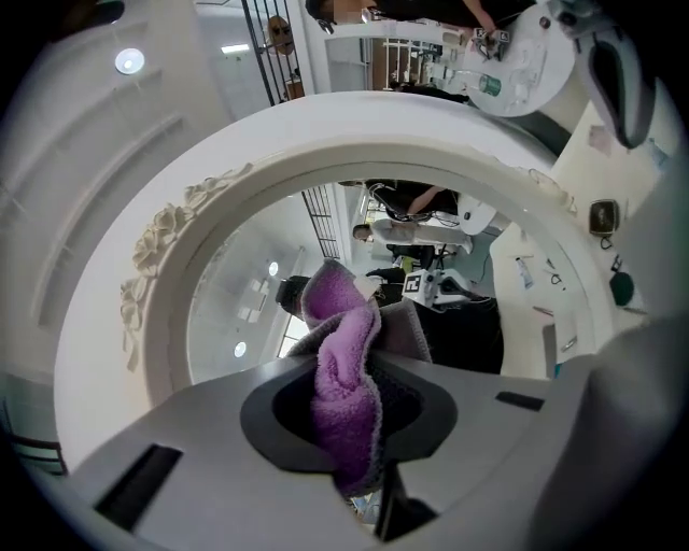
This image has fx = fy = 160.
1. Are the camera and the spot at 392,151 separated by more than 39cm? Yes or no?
no
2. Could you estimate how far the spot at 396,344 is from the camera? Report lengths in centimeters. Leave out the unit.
11.4
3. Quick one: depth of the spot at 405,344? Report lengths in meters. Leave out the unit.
0.114
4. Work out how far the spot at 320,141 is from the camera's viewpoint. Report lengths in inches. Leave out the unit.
8.5
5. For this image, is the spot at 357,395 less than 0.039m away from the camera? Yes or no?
no
